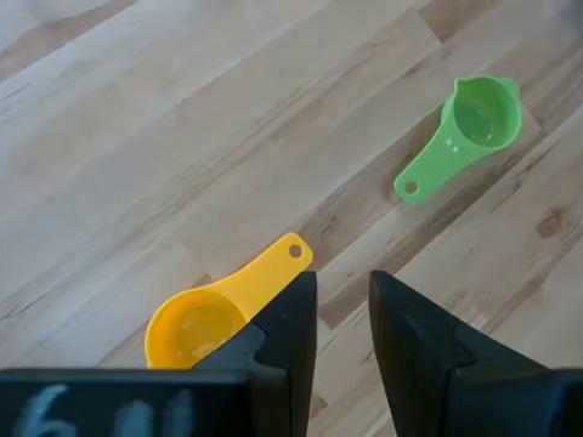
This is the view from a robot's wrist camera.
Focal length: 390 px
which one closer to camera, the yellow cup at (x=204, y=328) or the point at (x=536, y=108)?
The yellow cup at (x=204, y=328).
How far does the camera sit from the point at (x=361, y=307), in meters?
0.326 meters.
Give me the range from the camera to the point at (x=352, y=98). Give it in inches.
13.6 inches.
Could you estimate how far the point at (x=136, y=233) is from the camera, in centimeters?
31.0 centimeters.
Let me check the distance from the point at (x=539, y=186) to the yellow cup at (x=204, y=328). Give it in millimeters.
328 millimeters.
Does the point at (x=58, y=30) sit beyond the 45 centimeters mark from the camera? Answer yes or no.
No.
